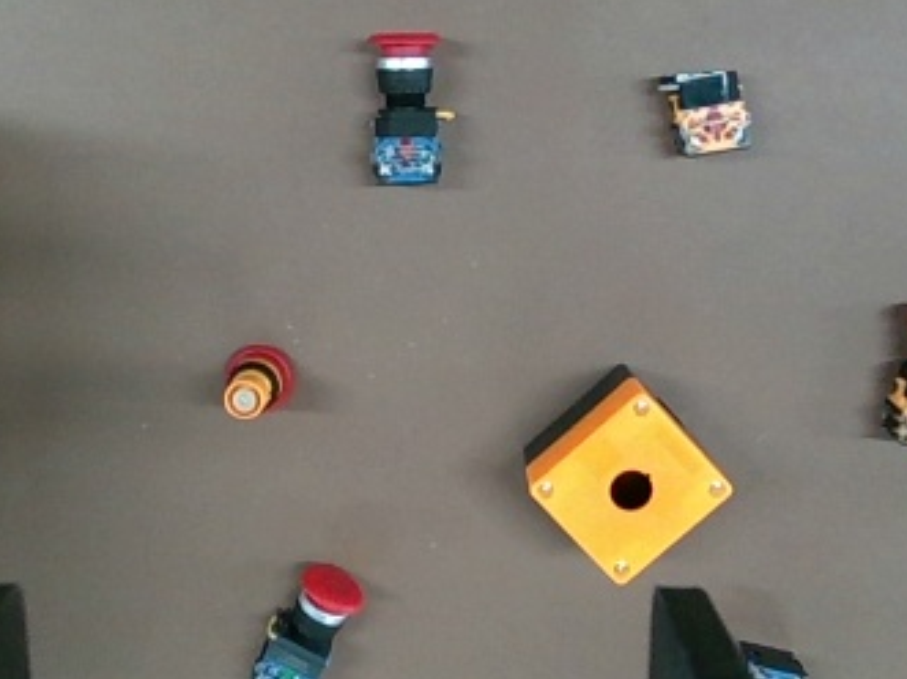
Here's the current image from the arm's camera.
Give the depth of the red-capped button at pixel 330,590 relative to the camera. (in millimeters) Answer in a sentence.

In this image, the depth of the red-capped button at pixel 330,590 is roughly 591 mm.

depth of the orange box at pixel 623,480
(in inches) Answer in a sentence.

The orange box at pixel 623,480 sits 22 in from the camera.

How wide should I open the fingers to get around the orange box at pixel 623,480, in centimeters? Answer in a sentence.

The breadth of the orange box at pixel 623,480 is about 8 cm.

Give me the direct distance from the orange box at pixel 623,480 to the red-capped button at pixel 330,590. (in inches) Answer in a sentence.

The direct distance between the orange box at pixel 623,480 and the red-capped button at pixel 330,590 works out to 7 in.

